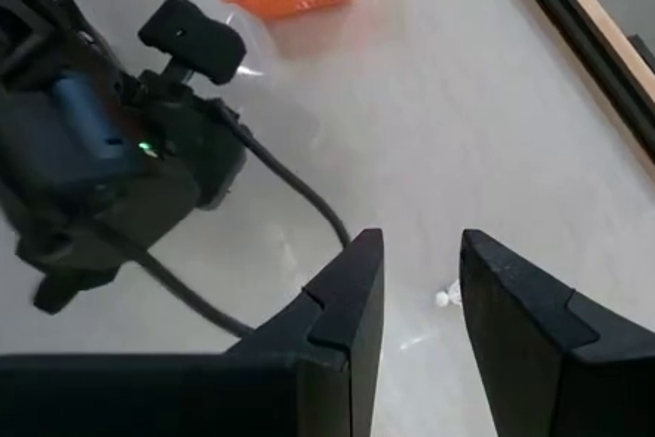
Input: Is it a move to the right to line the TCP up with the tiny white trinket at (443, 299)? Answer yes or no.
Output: yes
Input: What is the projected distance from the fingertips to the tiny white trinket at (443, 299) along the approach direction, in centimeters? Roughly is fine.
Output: Close to 21 cm.
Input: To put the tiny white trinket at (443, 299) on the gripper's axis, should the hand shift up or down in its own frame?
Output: It's down in the gripper's frame.
